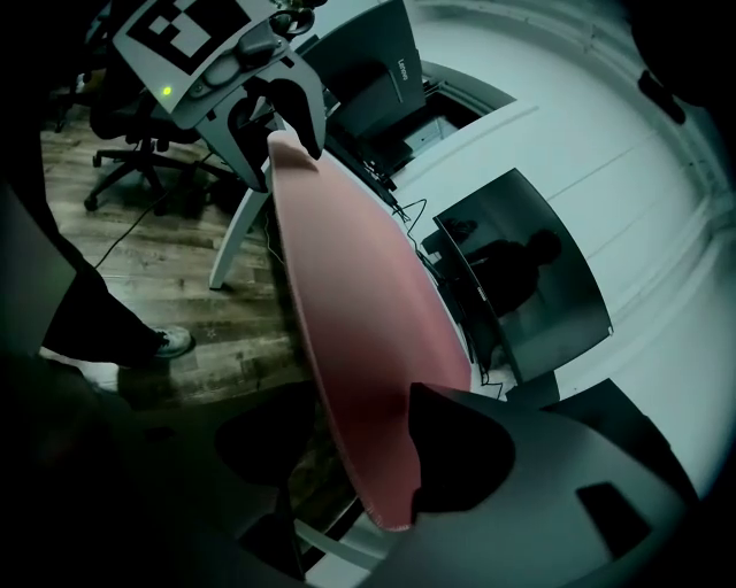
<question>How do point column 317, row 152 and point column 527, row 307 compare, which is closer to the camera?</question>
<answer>point column 317, row 152</answer>
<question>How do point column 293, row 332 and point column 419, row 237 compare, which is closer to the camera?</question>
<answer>point column 419, row 237</answer>
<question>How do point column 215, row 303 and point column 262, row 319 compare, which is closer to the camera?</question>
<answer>point column 215, row 303</answer>
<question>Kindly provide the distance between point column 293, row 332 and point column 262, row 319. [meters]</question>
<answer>0.187</answer>
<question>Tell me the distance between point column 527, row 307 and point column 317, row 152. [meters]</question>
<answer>0.602</answer>
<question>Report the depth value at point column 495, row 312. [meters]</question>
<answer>0.448</answer>
